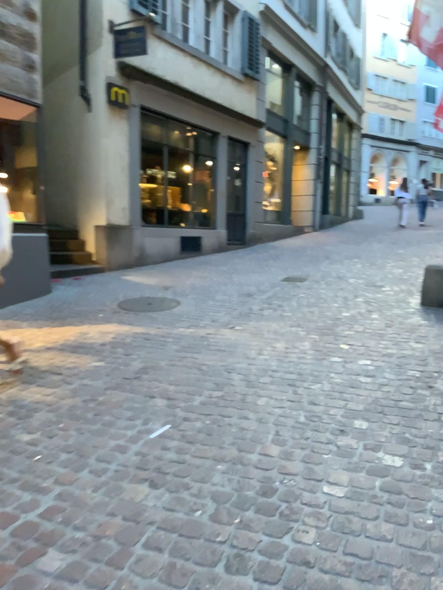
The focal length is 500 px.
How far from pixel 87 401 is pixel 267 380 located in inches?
44.2

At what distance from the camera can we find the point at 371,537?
67.2 inches

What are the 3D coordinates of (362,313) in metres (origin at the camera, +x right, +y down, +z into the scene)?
(1.35, 0.24, 4.70)

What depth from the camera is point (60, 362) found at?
3.66m

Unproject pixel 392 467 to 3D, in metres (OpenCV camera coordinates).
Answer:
(0.73, 0.77, 2.11)

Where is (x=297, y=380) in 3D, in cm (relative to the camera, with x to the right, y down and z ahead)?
(49, 59, 316)

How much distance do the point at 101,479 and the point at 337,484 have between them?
988 mm

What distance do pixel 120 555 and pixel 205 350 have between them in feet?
7.40

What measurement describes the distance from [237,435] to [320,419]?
1.52 feet

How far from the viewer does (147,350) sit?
12.9 feet

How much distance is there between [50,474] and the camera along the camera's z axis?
85.4 inches

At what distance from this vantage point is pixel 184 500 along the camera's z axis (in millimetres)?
1954

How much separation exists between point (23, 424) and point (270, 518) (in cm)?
152

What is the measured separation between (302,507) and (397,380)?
142 cm

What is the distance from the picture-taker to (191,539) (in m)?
1.73

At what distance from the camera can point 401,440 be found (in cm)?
233

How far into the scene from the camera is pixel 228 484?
2055mm

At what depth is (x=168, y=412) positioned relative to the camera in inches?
109
